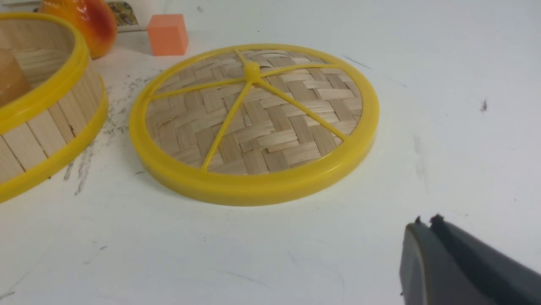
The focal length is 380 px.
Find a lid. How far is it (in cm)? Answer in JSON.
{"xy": [254, 119], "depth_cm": 31.9}
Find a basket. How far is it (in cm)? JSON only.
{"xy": [53, 119], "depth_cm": 30.9}
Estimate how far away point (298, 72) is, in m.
0.361
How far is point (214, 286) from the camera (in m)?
0.240
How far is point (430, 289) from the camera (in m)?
0.083
